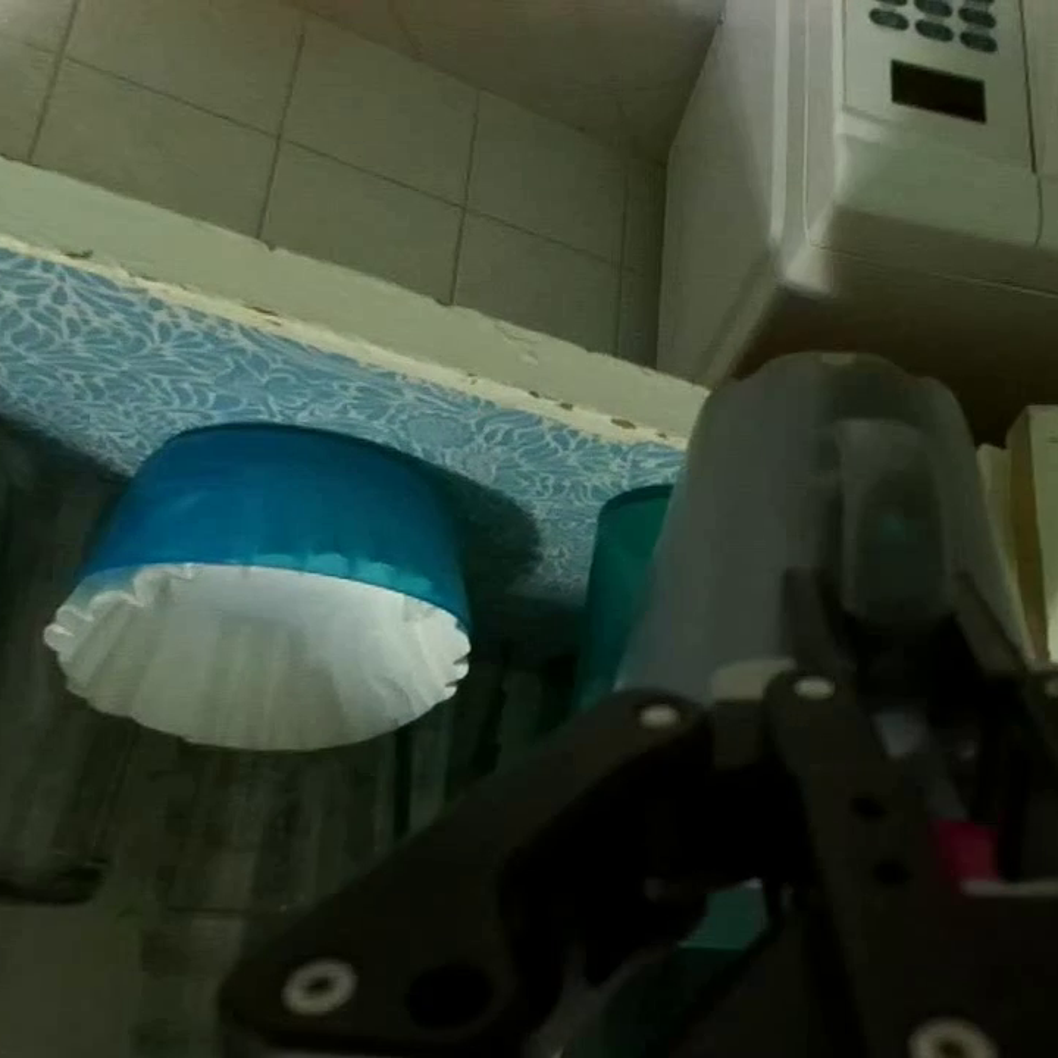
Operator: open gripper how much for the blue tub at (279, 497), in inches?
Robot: roughly 4.2 in
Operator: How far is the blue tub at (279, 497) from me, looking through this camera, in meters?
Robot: That's 0.304 m.
